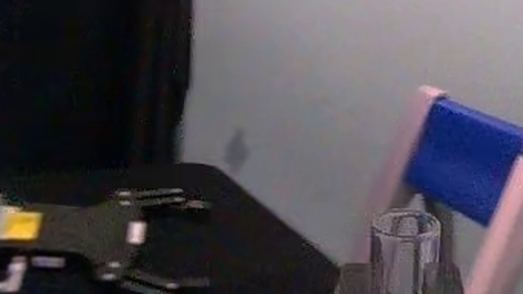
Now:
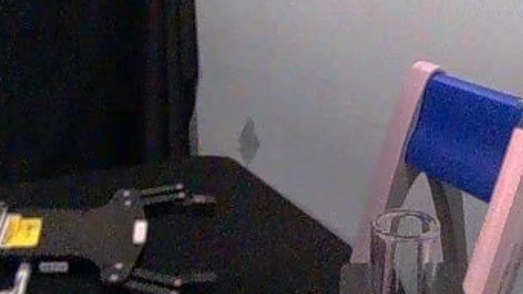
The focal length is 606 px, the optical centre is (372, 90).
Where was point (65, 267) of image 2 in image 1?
[60, 262]
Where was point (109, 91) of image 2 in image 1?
[100, 91]
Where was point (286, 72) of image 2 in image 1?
[281, 85]
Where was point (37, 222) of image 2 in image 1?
[35, 216]
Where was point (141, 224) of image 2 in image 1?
[138, 225]
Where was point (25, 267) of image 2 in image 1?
[19, 260]
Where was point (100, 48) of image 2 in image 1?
[94, 48]
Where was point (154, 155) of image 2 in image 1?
[139, 158]
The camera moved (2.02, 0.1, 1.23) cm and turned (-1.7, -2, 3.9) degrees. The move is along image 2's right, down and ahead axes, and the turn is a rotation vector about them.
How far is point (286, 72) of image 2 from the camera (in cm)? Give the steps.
Match in image 1: (281, 85)
Lens distortion: small
Corrected for the turn = (281, 85) rotated by (1.7, 2, -3.9) degrees = (302, 73)
Shift in x = 302 - 286 = 16 px
Pixels from centre = 302 - 372 = -70 px
Depth = (focal length * move right - pixels from centre * move ahead) / shift = (606 * 2.02 - (-70) * 1.23) / 16 = (1224.12 - (-86.1)) / 16 = 1310.22 / 16 = 81.9 cm
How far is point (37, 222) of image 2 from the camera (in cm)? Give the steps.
Match in image 1: (35, 216)
Lens distortion: small
Corrected for the turn = (35, 216) rotated by (1.7, 2, -3.9) degrees = (73, 217)
Shift in x = 73 - 37 = 36 px
Pixels from centre = 73 - 372 = -299 px
Depth = (focal length * move right - pixels from centre * move ahead) / shift = (606 * 2.02 - (-299) * 1.23) / 36 = (1224.12 - (-367.77)) / 36 = 1591.89 / 36 = 44.2 cm
